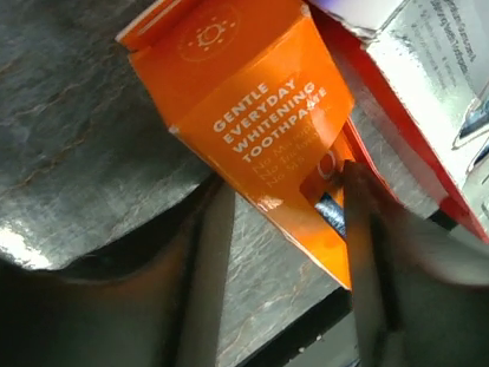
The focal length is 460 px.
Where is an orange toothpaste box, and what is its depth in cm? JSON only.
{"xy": [232, 60], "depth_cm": 9.6}
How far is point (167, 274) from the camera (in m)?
0.068
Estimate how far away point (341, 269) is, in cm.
15.7
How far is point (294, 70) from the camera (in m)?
0.100
